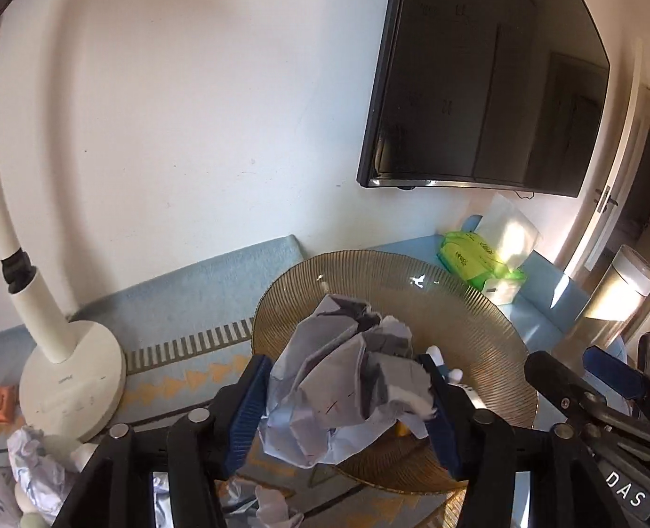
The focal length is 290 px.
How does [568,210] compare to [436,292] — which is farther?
[568,210]

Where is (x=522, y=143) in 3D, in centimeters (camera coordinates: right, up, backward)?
(31.8, 20.6, -36.5)

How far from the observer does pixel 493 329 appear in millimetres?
278

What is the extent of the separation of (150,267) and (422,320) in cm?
33.0

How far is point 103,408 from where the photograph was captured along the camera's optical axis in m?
0.184

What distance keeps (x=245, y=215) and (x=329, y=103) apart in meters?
0.169

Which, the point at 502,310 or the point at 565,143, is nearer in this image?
the point at 502,310

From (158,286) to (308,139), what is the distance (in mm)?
255

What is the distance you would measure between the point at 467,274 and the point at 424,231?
0.156 metres

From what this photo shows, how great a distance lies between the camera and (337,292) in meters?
0.309

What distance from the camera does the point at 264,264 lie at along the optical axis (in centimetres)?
37.0

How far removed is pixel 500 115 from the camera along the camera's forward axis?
304mm

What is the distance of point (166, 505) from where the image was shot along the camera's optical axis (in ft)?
0.357

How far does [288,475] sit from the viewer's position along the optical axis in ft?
0.618

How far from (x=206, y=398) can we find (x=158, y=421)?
0.178ft

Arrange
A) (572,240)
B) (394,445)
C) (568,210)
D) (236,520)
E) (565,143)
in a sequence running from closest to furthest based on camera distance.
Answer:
(236,520), (394,445), (565,143), (568,210), (572,240)

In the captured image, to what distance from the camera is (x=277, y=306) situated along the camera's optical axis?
254 mm

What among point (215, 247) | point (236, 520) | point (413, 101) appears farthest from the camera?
point (215, 247)

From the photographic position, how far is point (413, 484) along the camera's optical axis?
14.2cm

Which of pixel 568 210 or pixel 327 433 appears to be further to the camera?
pixel 568 210

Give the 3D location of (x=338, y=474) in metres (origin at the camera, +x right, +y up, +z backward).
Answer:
(0.009, -0.173, -0.193)

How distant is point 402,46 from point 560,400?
28.4 centimetres

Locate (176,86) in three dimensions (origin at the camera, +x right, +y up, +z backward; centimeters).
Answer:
(-14.5, 17.5, -21.6)
